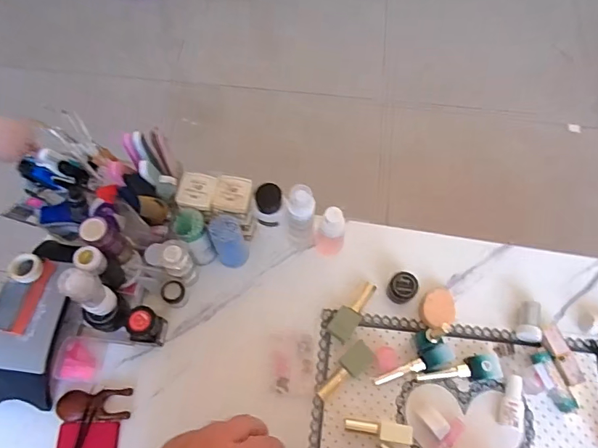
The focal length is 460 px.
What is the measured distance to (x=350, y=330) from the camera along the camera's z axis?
2.037 feet

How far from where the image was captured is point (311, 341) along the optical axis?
61.8cm

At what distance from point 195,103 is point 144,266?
162.0 centimetres

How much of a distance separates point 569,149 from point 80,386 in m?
1.67

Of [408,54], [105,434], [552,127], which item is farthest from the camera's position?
[408,54]

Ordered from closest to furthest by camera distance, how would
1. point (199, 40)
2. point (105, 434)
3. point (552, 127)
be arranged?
point (105, 434) < point (552, 127) < point (199, 40)

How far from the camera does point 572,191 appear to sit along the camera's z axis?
160.4 cm

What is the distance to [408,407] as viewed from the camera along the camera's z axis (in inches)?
23.08

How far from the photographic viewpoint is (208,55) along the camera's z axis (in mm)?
2083

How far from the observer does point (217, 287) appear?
652 mm

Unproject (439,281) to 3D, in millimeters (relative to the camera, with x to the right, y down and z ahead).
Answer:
(199, 82, 647)

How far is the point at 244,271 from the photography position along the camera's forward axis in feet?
2.16

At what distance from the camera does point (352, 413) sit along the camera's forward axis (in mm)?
585

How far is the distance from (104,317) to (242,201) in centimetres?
22.7

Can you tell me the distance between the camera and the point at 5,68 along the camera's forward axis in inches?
70.52

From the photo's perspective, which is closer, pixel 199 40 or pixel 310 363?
pixel 310 363

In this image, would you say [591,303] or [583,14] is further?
[583,14]

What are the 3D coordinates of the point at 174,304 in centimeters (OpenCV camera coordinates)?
(-17.1, 11.1, 63.4)

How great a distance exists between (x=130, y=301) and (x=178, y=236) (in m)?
0.12

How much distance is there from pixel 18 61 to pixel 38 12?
0.691 feet

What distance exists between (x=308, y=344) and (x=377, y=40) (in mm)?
1494

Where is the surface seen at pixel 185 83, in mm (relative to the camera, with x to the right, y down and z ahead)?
(-507, -631, 2060)

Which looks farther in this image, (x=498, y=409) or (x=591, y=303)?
(x=591, y=303)
